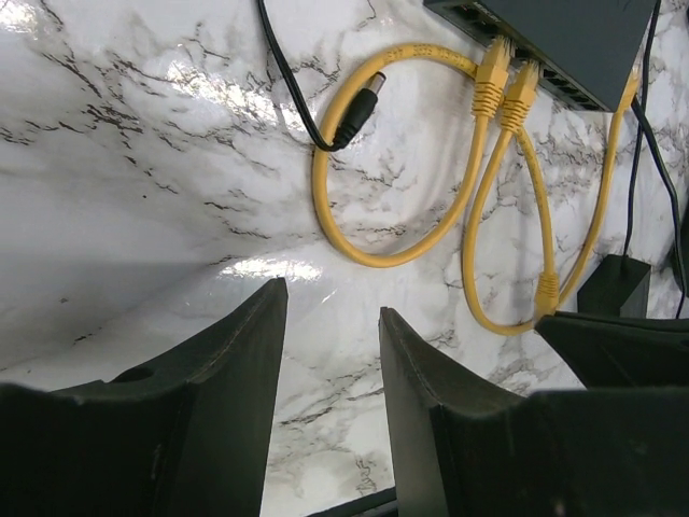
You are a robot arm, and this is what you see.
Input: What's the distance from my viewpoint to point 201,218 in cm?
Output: 14.7 centimeters.
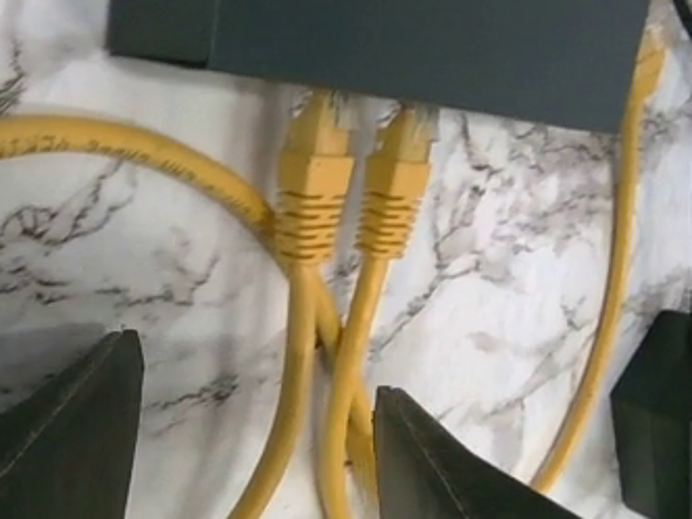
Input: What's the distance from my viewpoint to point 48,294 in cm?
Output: 13.6 centimeters.
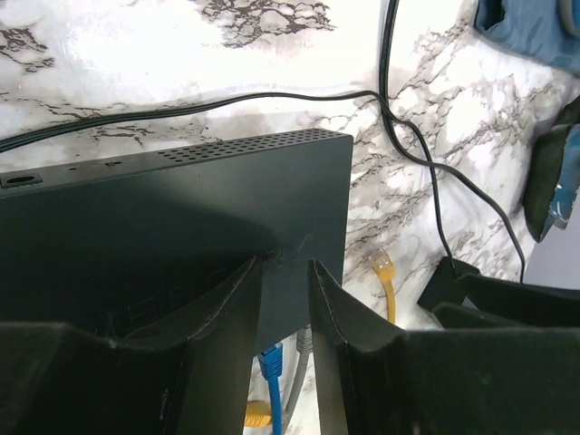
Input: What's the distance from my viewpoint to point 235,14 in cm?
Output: 13.7 centimeters.
